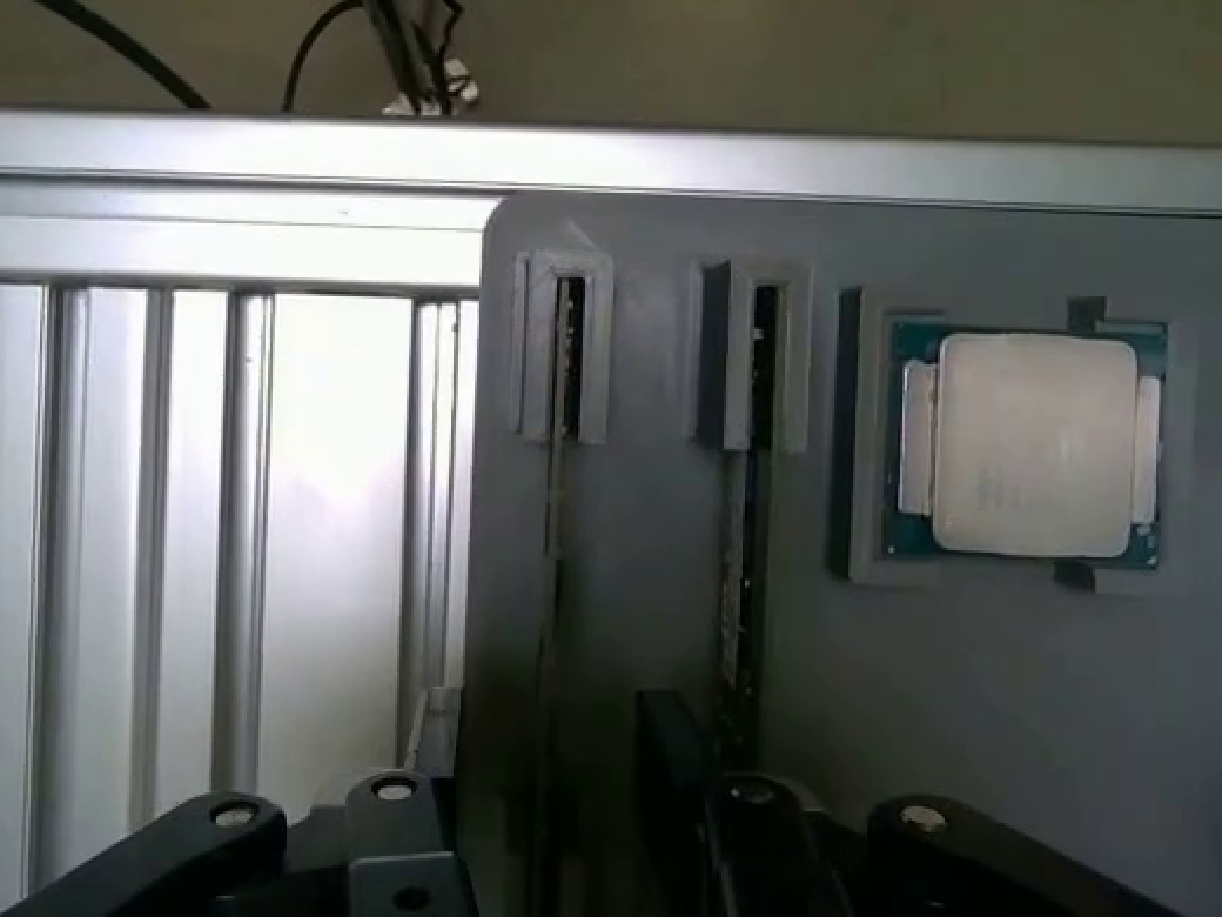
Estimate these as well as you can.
gripper opening for the processor chip: 5.0 cm
